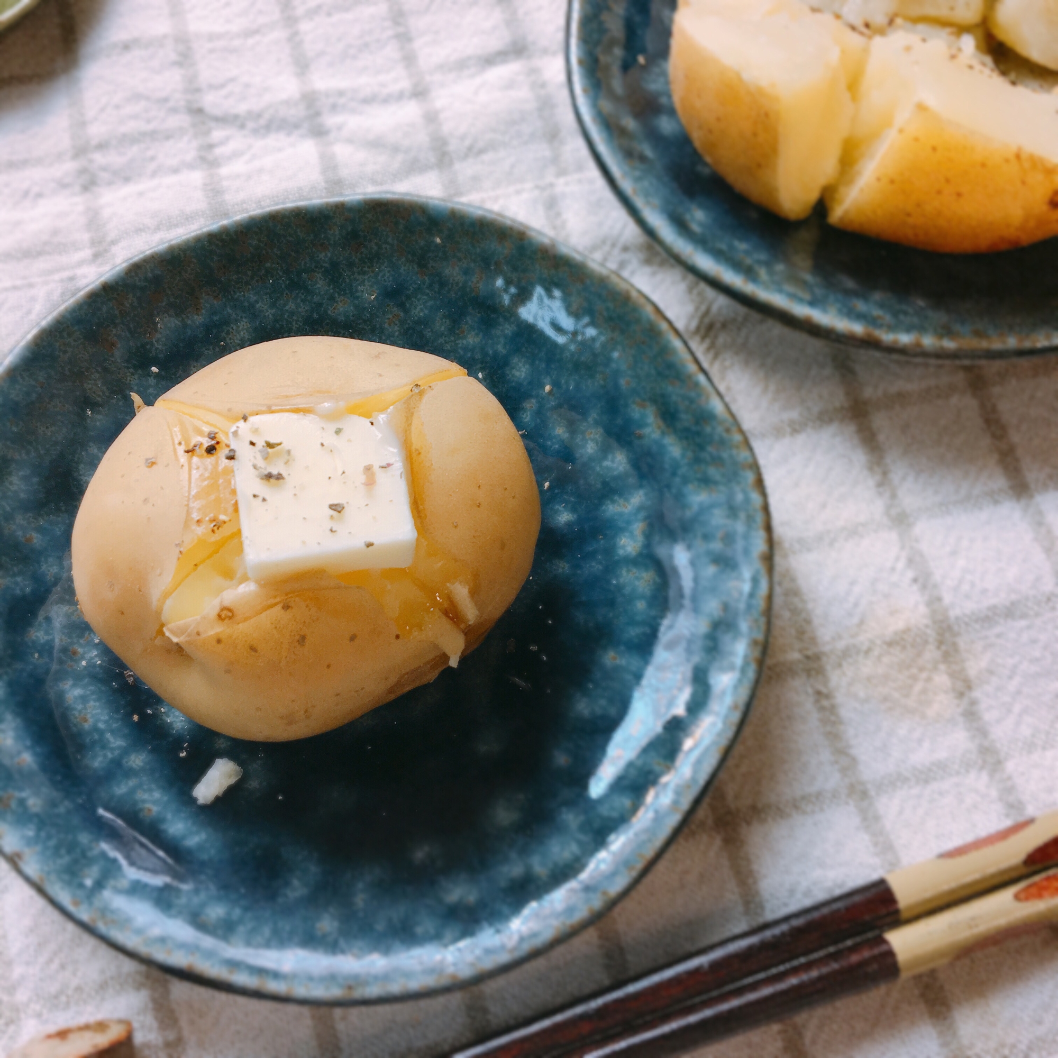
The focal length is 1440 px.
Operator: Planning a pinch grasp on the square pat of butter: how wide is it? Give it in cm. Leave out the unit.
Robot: 3.0
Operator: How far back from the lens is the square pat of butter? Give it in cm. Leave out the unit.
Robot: 24.7
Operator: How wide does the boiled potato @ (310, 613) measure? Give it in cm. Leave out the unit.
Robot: 8.2
